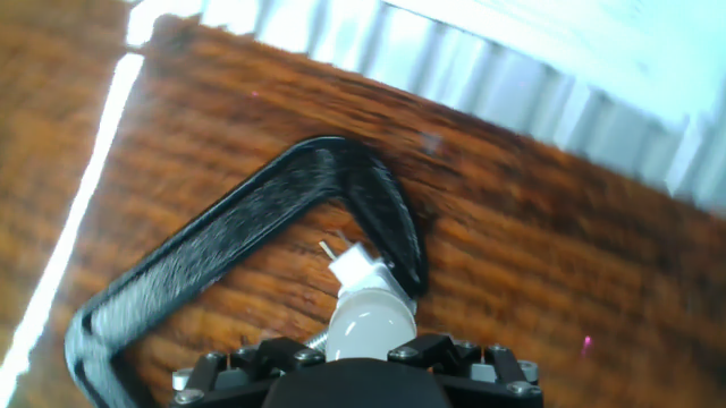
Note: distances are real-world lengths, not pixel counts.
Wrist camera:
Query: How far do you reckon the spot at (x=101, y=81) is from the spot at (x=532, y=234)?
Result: 13.1 inches
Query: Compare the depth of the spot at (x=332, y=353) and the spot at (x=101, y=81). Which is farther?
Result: the spot at (x=101, y=81)
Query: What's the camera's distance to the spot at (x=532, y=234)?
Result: 14.4 inches
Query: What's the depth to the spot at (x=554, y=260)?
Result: 14.4 inches
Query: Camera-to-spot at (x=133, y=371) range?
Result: 16.0 inches
